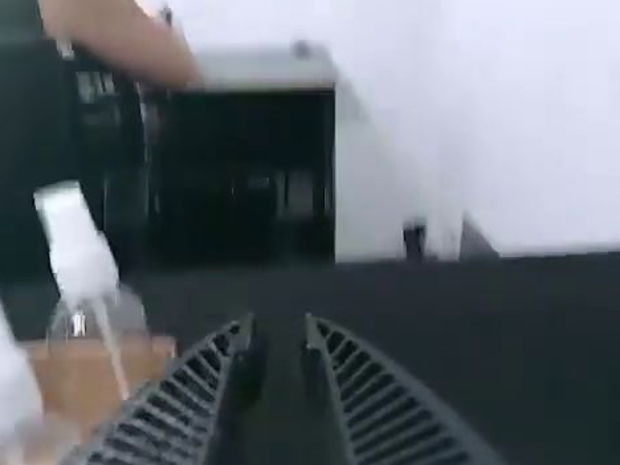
Operator: How far from the camera would you say the spot at [433, 282] is? (in millimetres) Roughly is fine.
Robot: 407mm.
Operator: Can you tell how much farther the camera is from the spot at [255, 19] than from the spot at [27, 290]? (in millimetres) Roughly is fine.
Robot: 1233mm.
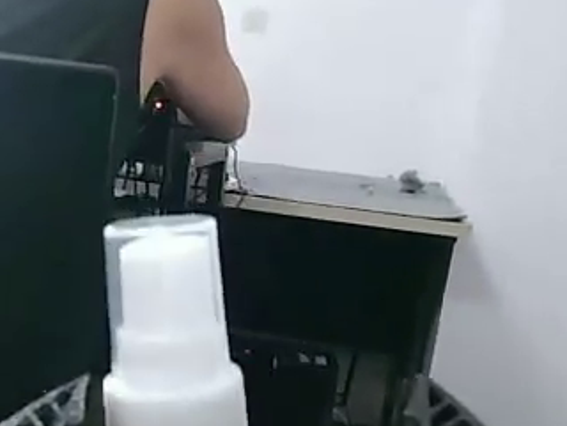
Operator: How far from the camera would you say the spot at [447, 73] is? (in millimetres) Roughly is fine.
Robot: 1971mm.
Operator: Can you tell how much farther the camera is from the spot at [396, 34] than from the spot at [23, 135]? (in millimetres) Roughly is fine.
Robot: 1311mm.
